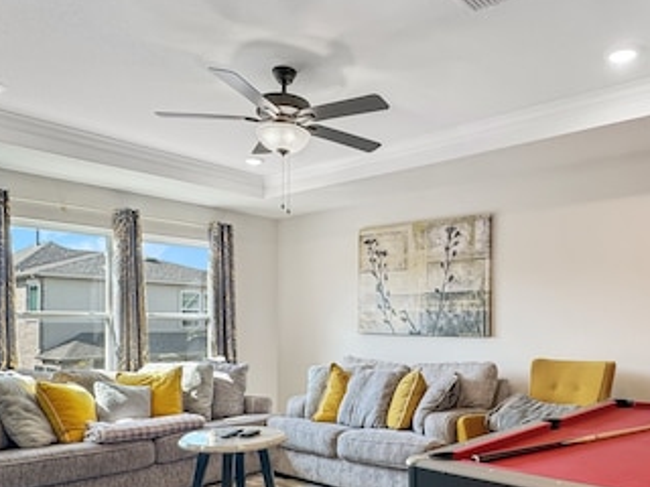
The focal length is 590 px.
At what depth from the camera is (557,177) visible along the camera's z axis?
454 cm

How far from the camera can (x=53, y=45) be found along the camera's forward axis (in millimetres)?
3362

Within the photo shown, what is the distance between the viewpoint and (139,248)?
5758 millimetres

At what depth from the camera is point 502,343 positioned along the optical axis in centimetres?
470

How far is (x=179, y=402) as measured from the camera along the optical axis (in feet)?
16.1

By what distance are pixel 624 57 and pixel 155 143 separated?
3447mm

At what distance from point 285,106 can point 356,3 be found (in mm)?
698

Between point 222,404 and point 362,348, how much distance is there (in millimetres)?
1440

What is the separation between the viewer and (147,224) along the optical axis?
20.1 ft

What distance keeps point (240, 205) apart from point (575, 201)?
340 centimetres

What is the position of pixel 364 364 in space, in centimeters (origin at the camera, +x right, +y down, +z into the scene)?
(37, 108, 517)

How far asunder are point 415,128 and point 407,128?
0.19ft

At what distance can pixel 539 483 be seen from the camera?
156 cm

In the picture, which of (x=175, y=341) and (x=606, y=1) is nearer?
(x=606, y=1)

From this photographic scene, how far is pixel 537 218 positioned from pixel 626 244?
2.54ft

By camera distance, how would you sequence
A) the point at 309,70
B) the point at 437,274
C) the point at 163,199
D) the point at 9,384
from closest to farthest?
the point at 309,70, the point at 9,384, the point at 437,274, the point at 163,199

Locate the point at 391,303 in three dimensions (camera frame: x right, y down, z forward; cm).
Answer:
(64, 58, 556)

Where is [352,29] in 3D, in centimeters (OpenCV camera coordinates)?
(16, -98, 298)

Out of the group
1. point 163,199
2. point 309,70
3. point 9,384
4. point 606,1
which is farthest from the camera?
point 163,199

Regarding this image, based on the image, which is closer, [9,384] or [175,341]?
[9,384]

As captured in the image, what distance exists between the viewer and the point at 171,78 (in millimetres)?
3667

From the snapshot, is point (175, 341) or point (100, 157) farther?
point (175, 341)

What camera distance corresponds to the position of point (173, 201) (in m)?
6.29
